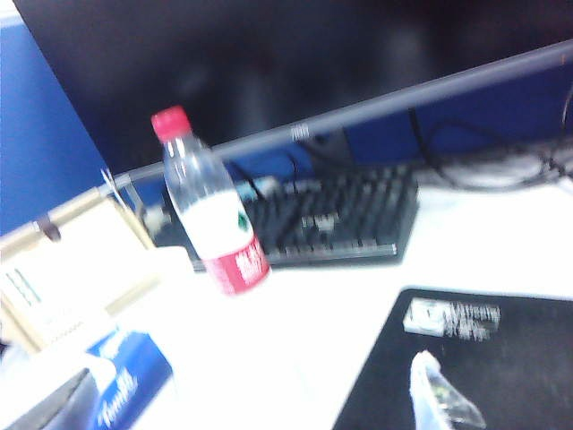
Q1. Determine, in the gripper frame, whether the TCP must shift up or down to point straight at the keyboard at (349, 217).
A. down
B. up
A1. A.

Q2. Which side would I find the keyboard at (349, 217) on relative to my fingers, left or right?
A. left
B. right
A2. B.

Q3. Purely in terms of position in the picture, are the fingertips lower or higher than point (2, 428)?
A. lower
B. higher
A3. B.

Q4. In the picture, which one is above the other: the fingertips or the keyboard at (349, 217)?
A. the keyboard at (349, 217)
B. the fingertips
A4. A.

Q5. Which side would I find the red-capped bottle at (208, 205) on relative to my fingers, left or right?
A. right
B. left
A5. B.

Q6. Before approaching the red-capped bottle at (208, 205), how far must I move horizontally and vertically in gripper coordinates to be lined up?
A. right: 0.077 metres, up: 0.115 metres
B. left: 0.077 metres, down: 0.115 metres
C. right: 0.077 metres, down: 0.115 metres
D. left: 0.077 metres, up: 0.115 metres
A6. B.

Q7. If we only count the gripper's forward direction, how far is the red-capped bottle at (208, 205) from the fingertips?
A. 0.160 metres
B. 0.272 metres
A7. B.

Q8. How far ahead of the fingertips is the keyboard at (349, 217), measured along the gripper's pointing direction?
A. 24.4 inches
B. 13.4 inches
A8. B.

